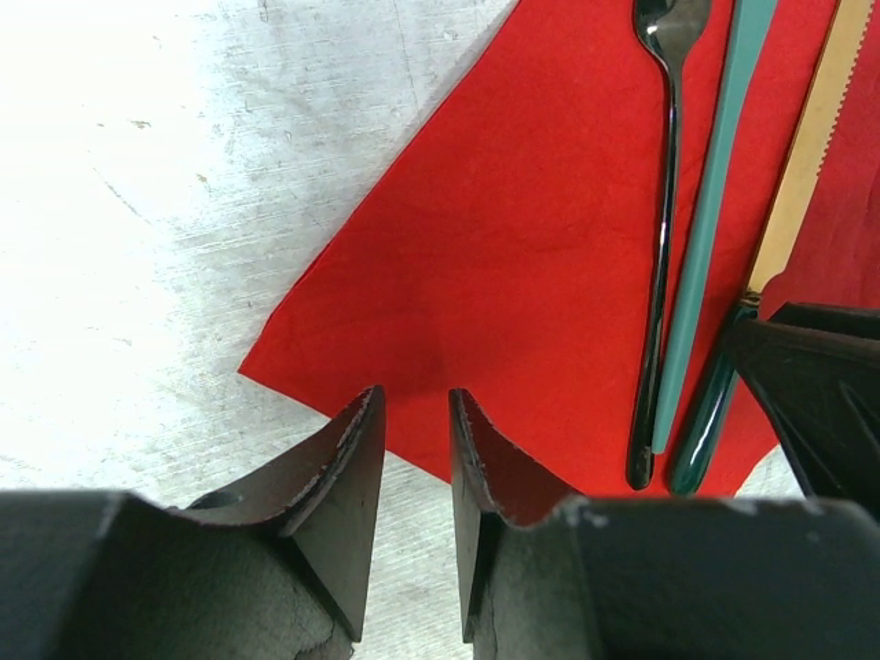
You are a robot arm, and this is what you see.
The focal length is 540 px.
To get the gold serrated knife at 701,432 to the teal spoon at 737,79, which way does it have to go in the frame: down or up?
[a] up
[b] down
a
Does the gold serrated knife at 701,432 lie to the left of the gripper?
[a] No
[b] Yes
a
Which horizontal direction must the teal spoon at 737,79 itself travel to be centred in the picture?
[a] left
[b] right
a
